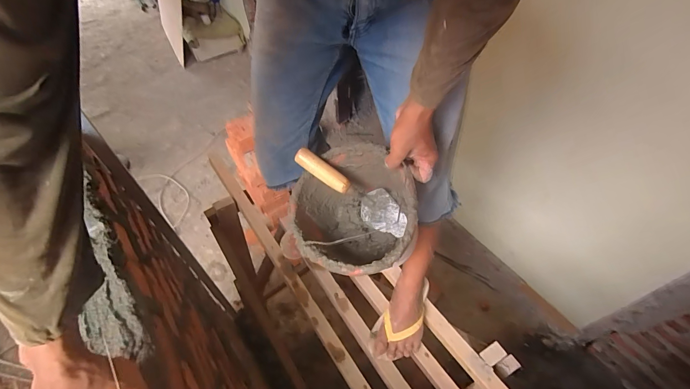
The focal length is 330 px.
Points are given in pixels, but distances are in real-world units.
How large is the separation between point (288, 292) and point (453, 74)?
1.926m

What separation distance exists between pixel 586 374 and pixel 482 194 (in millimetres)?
1060

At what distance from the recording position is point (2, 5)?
223 mm

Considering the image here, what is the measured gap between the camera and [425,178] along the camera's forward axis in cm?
52.4

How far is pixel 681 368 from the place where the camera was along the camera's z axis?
1377 millimetres

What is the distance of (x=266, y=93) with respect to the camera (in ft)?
1.963

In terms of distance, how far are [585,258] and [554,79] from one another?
0.860m

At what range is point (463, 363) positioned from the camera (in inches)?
31.78

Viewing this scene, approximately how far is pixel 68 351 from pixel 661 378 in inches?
84.85

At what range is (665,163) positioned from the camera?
47.80 inches

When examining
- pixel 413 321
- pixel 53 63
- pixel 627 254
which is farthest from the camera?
pixel 627 254

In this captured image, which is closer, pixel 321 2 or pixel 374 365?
pixel 321 2

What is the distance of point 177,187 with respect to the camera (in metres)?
2.585

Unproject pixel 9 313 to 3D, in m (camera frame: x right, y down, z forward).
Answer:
(-0.328, 0.116, 0.324)

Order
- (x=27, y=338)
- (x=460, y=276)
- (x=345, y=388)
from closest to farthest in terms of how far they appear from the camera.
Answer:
(x=27, y=338) < (x=345, y=388) < (x=460, y=276)

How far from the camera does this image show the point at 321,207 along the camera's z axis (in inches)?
26.28

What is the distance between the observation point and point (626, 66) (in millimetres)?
1305

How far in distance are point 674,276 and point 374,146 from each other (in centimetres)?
139.7

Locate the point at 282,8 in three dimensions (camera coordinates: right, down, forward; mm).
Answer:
(-97, -286, 511)

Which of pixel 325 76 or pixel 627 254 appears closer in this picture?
pixel 325 76

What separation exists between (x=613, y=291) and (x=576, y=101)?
0.865 m

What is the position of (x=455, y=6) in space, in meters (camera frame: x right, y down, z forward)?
(0.132, -0.224, 0.396)

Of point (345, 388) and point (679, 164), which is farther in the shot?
point (345, 388)
